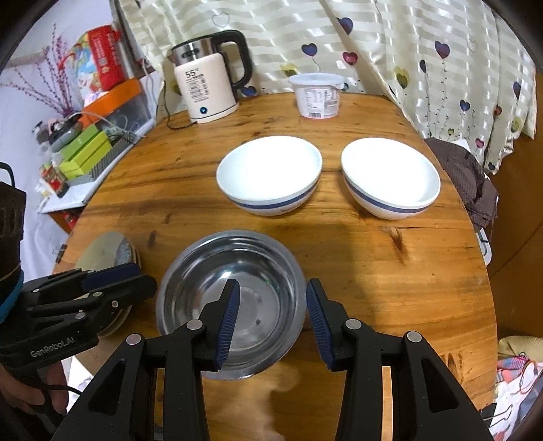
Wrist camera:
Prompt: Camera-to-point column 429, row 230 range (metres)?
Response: 0.194

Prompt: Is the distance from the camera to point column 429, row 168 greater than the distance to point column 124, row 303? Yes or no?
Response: Yes

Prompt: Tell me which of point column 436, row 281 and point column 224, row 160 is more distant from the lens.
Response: point column 224, row 160

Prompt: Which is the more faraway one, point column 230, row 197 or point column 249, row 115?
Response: point column 249, row 115

